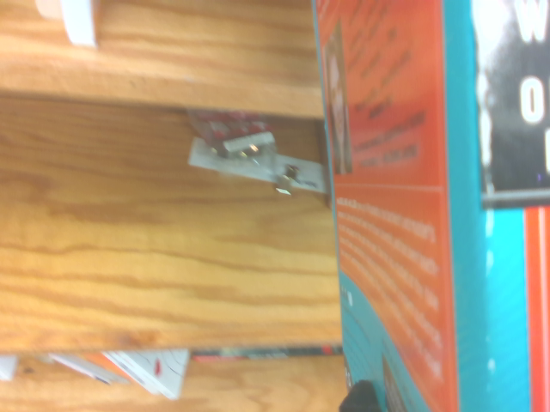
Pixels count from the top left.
So how far away from us is pixel (179, 134) in this picture (cm)? Roughly is fine.
69
Camera-to-pixel (38, 271) range (cm)? Roughly is fine.
54
Which sits in front relative to the camera, pixel (287, 173) or pixel (135, 317)?
pixel (135, 317)
